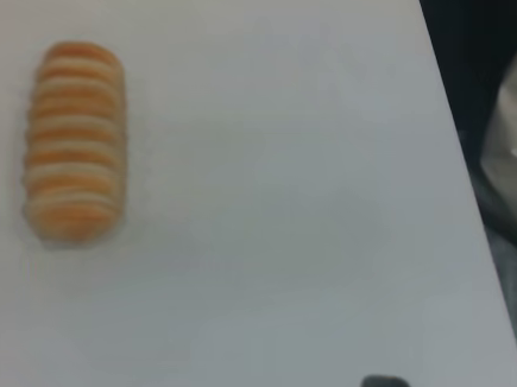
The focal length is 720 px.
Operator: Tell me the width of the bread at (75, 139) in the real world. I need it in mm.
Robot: 63
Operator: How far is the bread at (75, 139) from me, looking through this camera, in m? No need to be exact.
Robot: 0.46
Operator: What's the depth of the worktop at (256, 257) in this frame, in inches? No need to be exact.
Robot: 19
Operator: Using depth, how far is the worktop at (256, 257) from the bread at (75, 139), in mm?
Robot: 140
